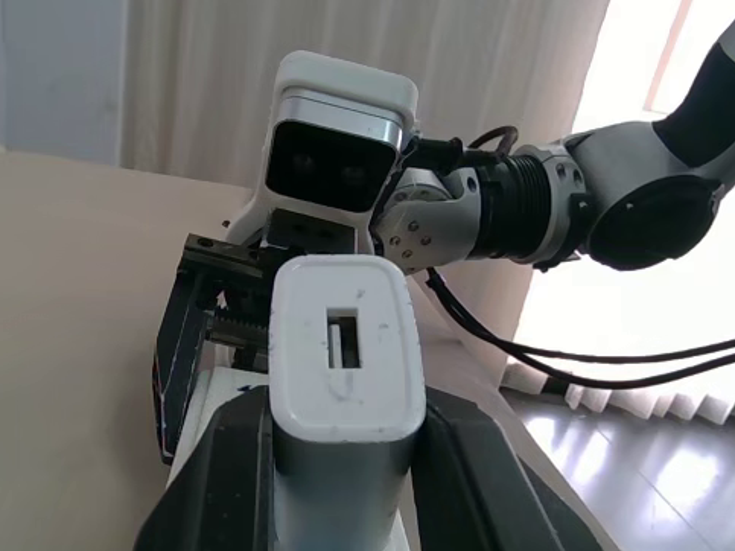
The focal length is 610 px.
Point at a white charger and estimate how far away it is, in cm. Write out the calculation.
Pixel: (346, 358)
Endpoints: (271, 406), (423, 406)
Apparent size = 423 - 271 = 152 px
True size ≈ 2.2 cm
Depth = focal length * true size / apparent size = 610 * 2.2 / 152 = 8.8 cm
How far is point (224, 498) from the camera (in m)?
0.070
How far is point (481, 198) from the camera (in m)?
0.306
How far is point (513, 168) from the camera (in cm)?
30.7
